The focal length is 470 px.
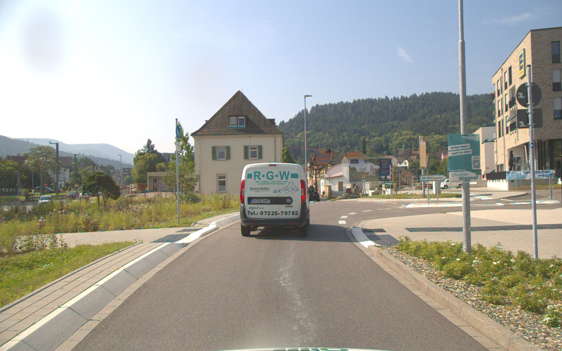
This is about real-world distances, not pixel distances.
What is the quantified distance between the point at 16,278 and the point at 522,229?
11.4 metres

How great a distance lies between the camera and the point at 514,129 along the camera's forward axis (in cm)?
6430

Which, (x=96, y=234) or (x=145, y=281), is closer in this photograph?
(x=145, y=281)

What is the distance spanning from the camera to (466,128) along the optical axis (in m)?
8.61

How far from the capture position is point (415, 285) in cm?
658

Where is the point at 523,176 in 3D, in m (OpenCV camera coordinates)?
(26.52, 0.43, 52.76)

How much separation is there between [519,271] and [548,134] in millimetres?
54758

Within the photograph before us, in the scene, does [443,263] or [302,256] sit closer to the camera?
[443,263]

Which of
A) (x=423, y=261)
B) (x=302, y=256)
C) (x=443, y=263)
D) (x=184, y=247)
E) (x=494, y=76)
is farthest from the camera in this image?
(x=494, y=76)

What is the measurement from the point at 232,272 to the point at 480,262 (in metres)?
3.87

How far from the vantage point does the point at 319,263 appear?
8.47m

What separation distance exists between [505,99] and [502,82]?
269cm

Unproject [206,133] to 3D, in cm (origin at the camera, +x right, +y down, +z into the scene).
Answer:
(-1043, -489, 6199)

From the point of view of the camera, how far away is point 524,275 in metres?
6.95

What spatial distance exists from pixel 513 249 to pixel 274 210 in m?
5.32

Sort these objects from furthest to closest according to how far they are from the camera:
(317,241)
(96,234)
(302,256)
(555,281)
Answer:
(96,234), (317,241), (302,256), (555,281)

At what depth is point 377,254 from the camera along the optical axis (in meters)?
9.19

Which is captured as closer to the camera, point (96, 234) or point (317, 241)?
point (317, 241)

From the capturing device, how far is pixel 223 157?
68.4m

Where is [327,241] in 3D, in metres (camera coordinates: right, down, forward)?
(0.99, 1.56, 11.25)

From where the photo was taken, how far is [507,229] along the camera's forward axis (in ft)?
40.6

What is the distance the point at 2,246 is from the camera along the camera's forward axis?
939cm

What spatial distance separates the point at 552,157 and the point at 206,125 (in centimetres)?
4287
